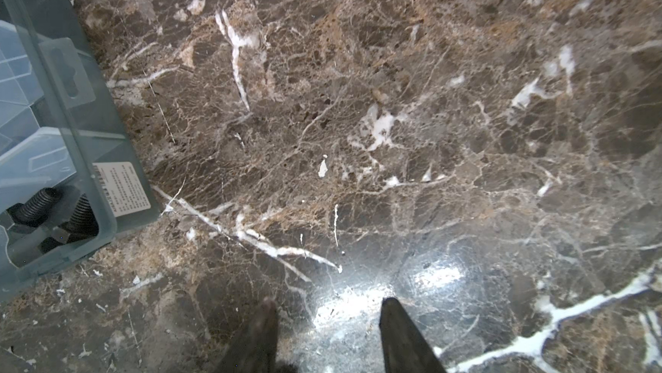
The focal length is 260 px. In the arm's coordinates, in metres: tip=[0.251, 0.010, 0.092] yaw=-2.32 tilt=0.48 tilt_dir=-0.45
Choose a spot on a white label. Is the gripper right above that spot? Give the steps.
White label: pixel (128, 200)
Going straight down, the gripper lands at: (348, 244)
Gap right in the image ≈ -0.145 m
Gap up in the image ≈ 0.029 m
Image right, in the arm's axes = (cos(yaw), sin(yaw)) = (cos(-2.32), sin(-2.32)) = (-0.681, -0.732)
Image up, in the arm's axes = (-sin(yaw), cos(yaw)) = (0.732, -0.681)
Move = gap right × image right + gap up × image up = -0.145 × (-0.681, -0.732) + 0.029 × (0.732, -0.681) = (0.120, 0.086) m
Target = tip + move = (0.251, 0.010) + (0.120, 0.086) = (0.371, 0.096) m
Length of the move = √(0.120² + 0.086²) = 0.148 m
Lined up (within 0.02 m)? 0.148 ≥ 0.02, so no
